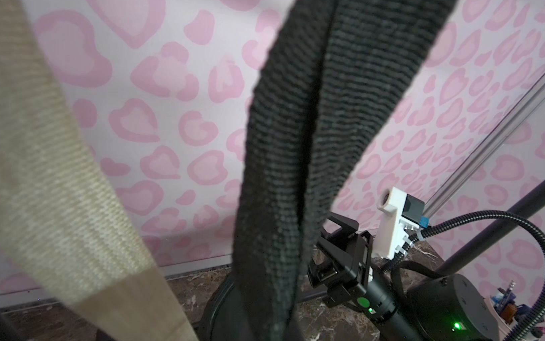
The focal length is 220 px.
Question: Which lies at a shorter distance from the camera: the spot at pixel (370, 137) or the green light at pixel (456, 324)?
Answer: the spot at pixel (370, 137)

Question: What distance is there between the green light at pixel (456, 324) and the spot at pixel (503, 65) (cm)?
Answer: 55.3 cm

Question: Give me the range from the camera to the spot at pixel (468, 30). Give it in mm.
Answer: 402 mm

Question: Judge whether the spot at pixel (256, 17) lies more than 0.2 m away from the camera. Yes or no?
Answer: yes

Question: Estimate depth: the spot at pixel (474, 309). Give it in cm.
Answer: 24.6 cm

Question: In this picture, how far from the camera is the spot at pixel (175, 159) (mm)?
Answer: 354 mm

